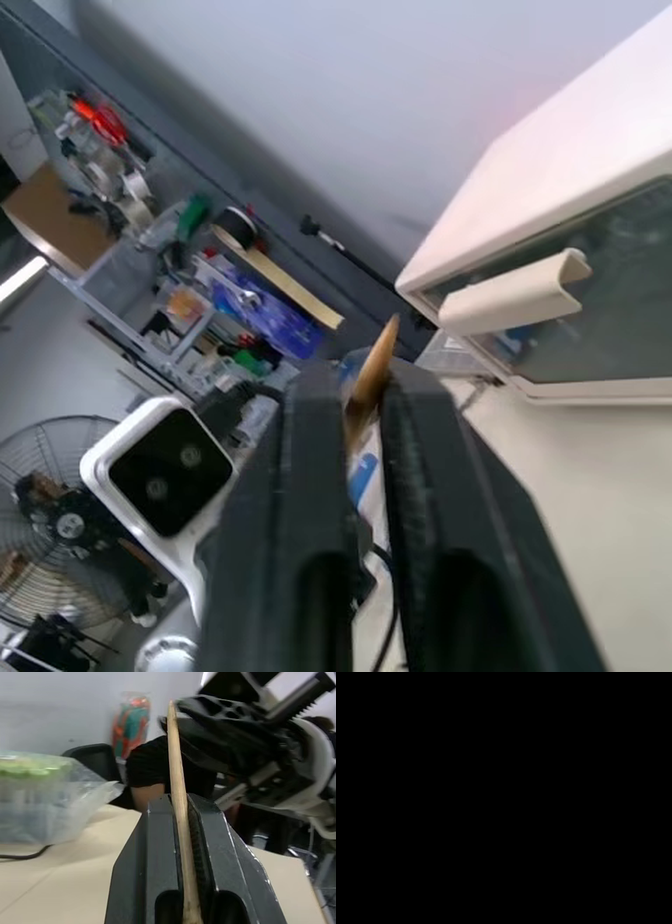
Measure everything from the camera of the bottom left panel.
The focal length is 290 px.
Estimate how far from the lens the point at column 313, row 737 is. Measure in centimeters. 19.3
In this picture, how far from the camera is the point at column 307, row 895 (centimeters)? 54.6
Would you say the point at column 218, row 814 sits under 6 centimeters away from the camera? No
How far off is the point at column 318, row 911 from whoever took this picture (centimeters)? 50.1
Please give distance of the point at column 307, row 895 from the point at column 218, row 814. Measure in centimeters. 55.6
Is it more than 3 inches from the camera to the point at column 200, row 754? Yes
